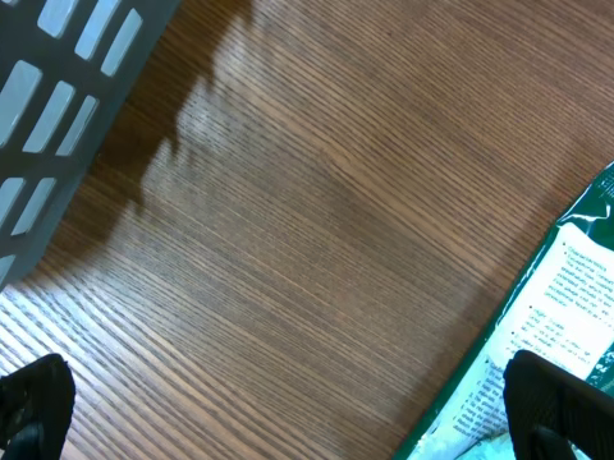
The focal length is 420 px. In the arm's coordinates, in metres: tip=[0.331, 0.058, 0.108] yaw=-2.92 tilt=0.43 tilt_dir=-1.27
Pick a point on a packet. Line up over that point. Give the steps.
Packet: pixel (598, 311)
Spot straight below the gripper: (297, 290)
Offset right in the picture ≈ 0.143 m
Offset up in the picture ≈ -0.006 m
Picture right, in the arm's axes = (cos(yaw), sin(yaw)) = (cos(-2.92), sin(-2.92)) = (-0.976, -0.220)
Picture up, in the arm's axes = (-sin(yaw), cos(yaw)) = (0.220, -0.976)
Move = offset right × picture right + offset up × picture up = 0.143 × (-0.976, -0.220) + (-0.006) × (0.220, -0.976) = (-0.141, -0.026) m
Goal = tip + move = (0.331, 0.058) + (-0.141, -0.026) = (0.190, 0.032) m
Length of the move = √((-0.141)² + (-0.026)²) = 0.143 m
Lined up already (within 0.02 m)? 0.143 ≥ 0.02, so no
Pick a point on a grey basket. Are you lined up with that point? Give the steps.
Grey basket: pixel (9, 72)
Spot straight below the gripper: (297, 290)
Offset right in the picture ≈ -0.087 m
Offset up in the picture ≈ 0.079 m
Picture right, in the arm's axes = (cos(yaw), sin(yaw)) = (cos(-2.92), sin(-2.92)) = (-0.976, -0.220)
Picture up, in the arm's axes = (-sin(yaw), cos(yaw)) = (0.220, -0.976)
Move = offset right × picture right + offset up × picture up = -0.087 × (-0.976, -0.220) + 0.079 × (0.220, -0.976) = (0.102, -0.058) m
Goal = tip + move = (0.331, 0.058) + (0.102, -0.058) = (0.433, 0.000) m
Length of the move = √(0.102² + (-0.058)²) = 0.117 m
Lined up (within 0.02 m)? 0.117 ≥ 0.02, so no
